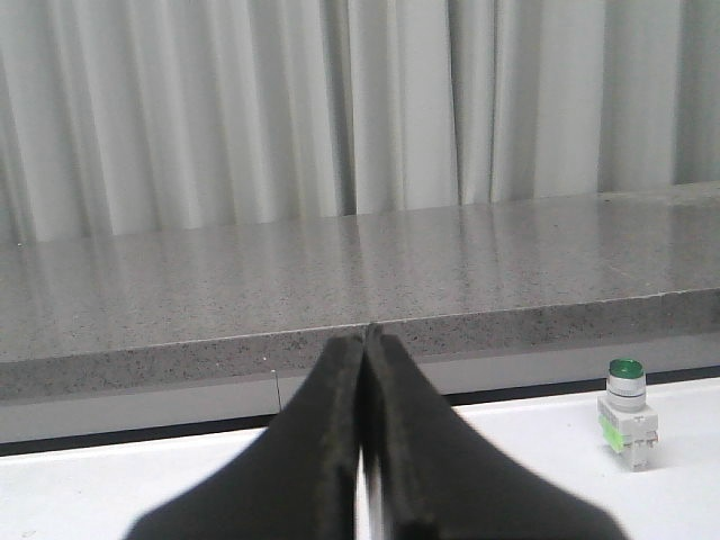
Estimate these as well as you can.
<question>depth of pixel (x=190, y=60)
A. 40.8 inches
B. 24.2 inches
C. 116.2 inches
D. 68.8 inches</question>
<answer>A</answer>
<question>Pixel (x=680, y=309) from pixel (x=442, y=70), distance?
A. 13.0 inches
B. 26.4 inches</question>
<answer>B</answer>
<question>I want the one farther from the camera, pixel (x=680, y=309) or pixel (x=119, y=79).
A. pixel (x=680, y=309)
B. pixel (x=119, y=79)</question>
<answer>B</answer>
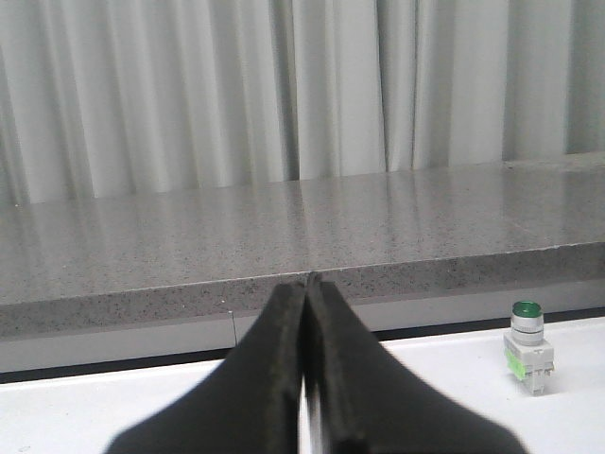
<question>depth of pixel (x=128, y=21)
A. 75.3 inches
B. 39.9 inches</question>
<answer>B</answer>
<question>Pixel (x=86, y=48) from pixel (x=174, y=64), distance?
A. 7.5 inches
B. 10.5 inches</question>
<answer>A</answer>
<question>I want the one farther from the camera, pixel (x=450, y=403) or pixel (x=134, y=148).
A. pixel (x=134, y=148)
B. pixel (x=450, y=403)</question>
<answer>A</answer>
